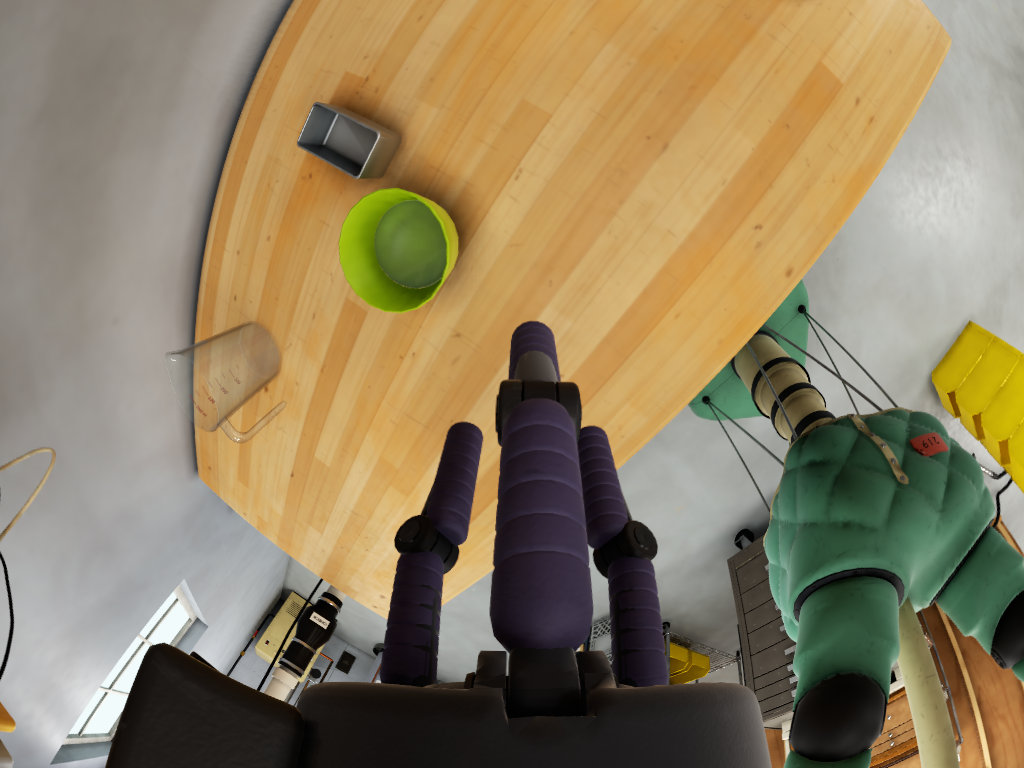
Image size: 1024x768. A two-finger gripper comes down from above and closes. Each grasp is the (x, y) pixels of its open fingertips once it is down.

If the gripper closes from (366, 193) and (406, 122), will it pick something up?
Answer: No

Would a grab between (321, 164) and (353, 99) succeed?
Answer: Yes

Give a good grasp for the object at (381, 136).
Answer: [[333, 170], [375, 110]]

